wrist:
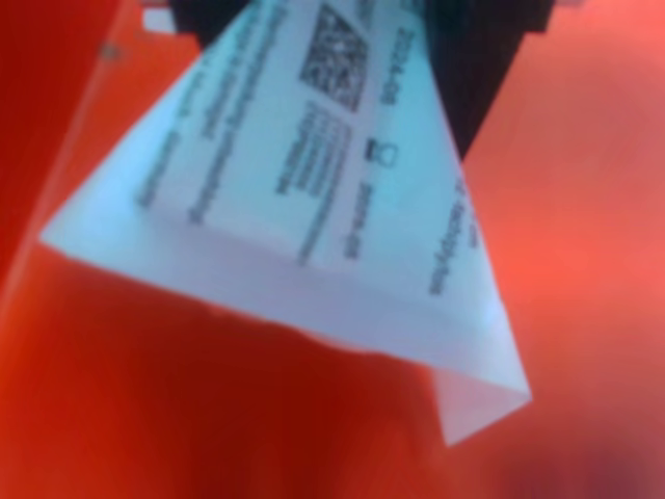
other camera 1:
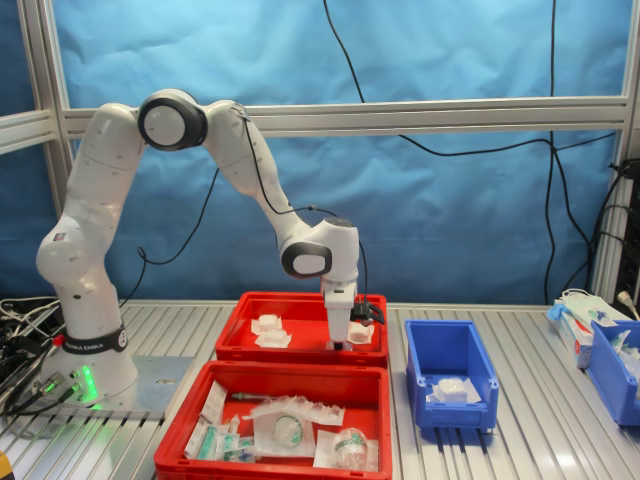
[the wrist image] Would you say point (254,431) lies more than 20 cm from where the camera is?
no
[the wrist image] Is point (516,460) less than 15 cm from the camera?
yes
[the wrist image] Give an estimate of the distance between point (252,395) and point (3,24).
about 8.5 cm
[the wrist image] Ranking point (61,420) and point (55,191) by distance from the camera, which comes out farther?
point (55,191)
